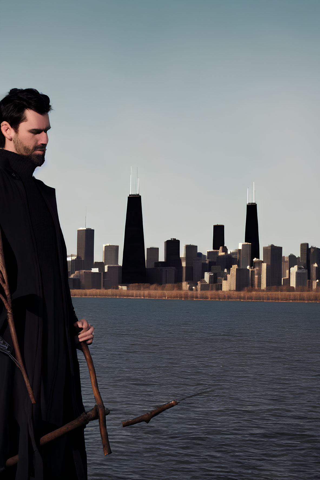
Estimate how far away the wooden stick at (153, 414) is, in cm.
303.3
